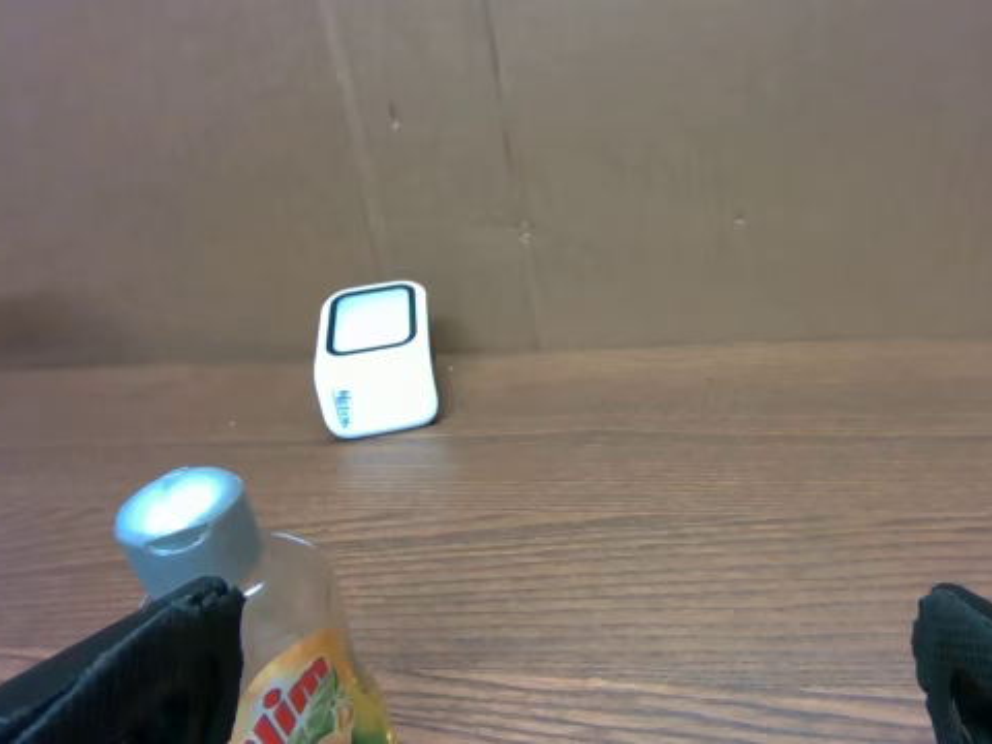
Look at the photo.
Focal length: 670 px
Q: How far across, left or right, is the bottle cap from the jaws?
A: 11.2 centimetres to the left
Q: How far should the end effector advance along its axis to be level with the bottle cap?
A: 7.4 centimetres
